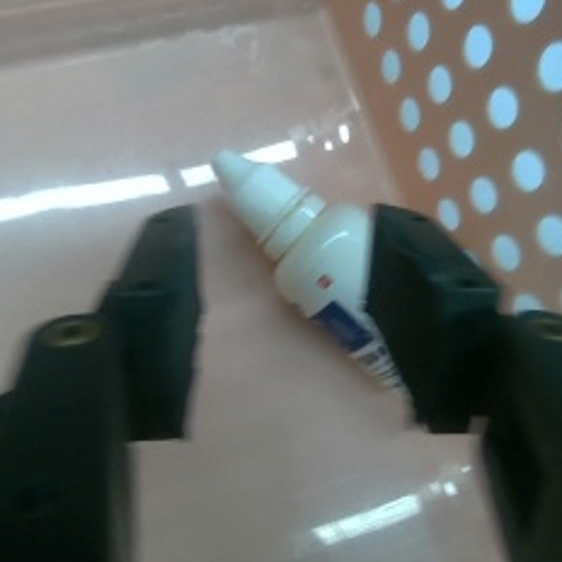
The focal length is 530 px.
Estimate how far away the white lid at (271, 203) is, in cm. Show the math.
Real size ≈ 3.3 cm
Edge pixels: (220, 152), (302, 234)
Apparent size = sqrt((302 - 220)^2 + (234 - 152)^2) = 116 px
Depth = focal length * real size / apparent size = 530 * 3.3 / 116 = 15.1 cm
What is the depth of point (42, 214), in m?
0.145
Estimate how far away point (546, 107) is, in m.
0.105
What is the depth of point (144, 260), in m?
0.091
